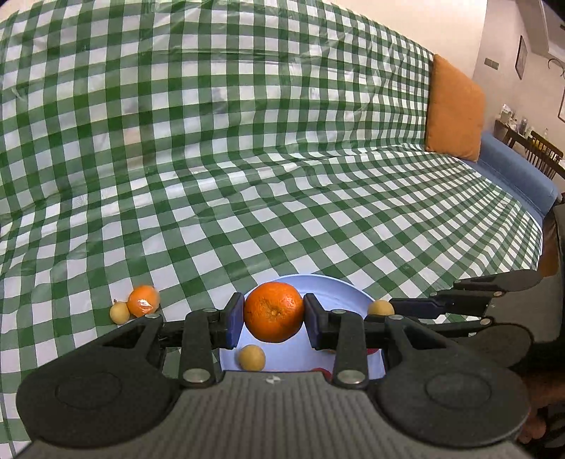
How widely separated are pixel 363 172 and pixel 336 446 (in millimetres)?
656

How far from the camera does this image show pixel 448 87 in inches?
30.96

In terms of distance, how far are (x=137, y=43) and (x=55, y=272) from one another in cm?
40.4

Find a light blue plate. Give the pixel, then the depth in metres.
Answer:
(339, 293), 0.319 metres

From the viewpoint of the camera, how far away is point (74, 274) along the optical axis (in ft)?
0.908

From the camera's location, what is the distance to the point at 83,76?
0.983 ft

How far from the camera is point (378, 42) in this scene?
0.604 m

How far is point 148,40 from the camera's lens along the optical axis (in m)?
0.335

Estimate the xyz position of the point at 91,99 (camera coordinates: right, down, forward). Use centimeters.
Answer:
(-32.3, -23.9, 33.0)

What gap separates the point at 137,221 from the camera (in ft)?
1.234

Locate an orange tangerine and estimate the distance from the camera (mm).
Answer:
[274,312], 127 mm

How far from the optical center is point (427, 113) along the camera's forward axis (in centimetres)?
86.7

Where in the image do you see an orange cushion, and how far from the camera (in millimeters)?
[454,109], 840 millimeters

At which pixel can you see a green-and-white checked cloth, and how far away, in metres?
[247, 159], 0.561 metres

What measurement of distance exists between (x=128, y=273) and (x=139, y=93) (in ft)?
1.061

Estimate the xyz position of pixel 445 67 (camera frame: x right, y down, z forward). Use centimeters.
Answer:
(69.8, -68.9, 73.8)

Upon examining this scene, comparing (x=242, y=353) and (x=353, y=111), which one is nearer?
(x=242, y=353)

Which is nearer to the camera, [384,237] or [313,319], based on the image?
[313,319]

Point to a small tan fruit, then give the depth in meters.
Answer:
[119,312], 0.249 meters

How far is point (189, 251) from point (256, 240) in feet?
0.326

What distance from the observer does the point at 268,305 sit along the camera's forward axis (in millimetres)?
129

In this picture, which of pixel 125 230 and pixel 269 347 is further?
pixel 125 230
